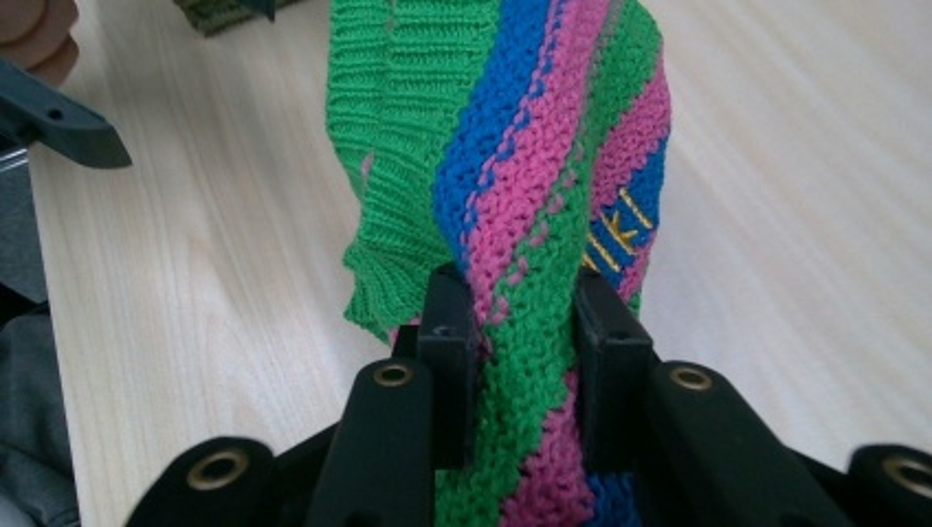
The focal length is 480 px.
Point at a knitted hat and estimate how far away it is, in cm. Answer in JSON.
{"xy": [500, 97], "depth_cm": 9.0}
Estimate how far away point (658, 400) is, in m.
0.07
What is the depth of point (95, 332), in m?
0.21
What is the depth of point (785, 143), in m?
0.22
